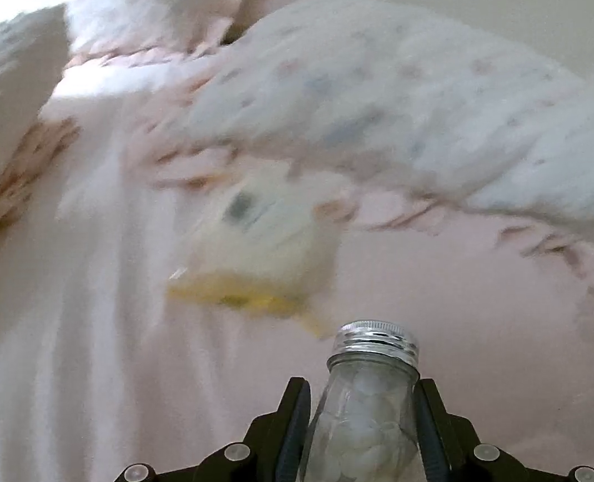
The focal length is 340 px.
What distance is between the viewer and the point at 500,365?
0.180m

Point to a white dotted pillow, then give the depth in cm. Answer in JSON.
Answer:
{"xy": [410, 121], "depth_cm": 23.2}

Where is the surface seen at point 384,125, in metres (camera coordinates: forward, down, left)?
(0.228, -0.085, -0.059)

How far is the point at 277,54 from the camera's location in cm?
23.1

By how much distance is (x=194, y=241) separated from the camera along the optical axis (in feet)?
0.643

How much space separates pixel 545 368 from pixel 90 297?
0.977 feet

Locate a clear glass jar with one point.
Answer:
(360, 454)

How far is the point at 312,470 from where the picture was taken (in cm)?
8.4

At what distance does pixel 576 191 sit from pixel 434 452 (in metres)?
0.266

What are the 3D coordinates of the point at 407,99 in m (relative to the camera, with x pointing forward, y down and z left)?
(0.235, -0.112, -0.079)

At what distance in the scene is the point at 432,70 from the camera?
25.0 centimetres

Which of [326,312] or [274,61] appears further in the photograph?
[274,61]

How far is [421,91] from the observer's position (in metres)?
0.241

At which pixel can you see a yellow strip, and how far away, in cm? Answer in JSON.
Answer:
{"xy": [263, 301], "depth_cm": 17.3}

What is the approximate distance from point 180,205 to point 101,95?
0.250m

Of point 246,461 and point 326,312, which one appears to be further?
point 326,312

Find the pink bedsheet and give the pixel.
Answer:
(76,421)

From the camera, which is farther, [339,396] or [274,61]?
[274,61]

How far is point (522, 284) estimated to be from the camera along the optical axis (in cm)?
23.2

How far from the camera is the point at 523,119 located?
0.238 metres

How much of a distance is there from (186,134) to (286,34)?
0.384 ft
